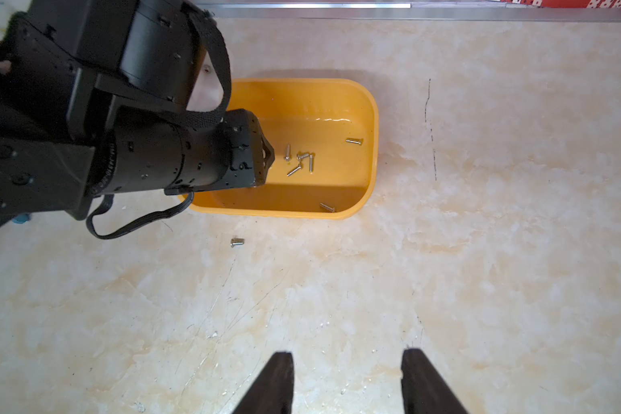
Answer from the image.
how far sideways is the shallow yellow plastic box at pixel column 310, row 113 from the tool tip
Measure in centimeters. left: 4.9
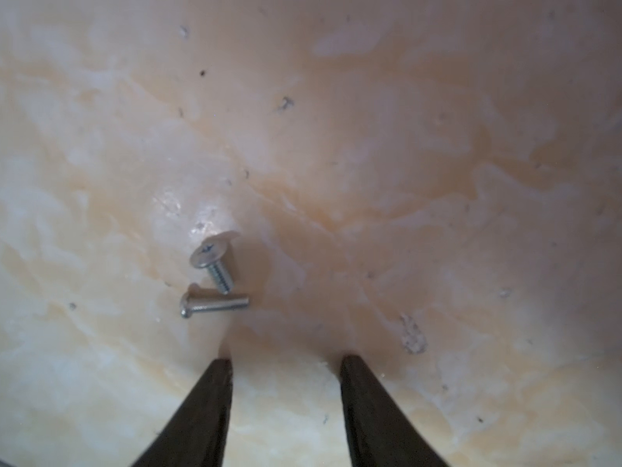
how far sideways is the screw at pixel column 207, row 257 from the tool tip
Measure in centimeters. left: 2.5
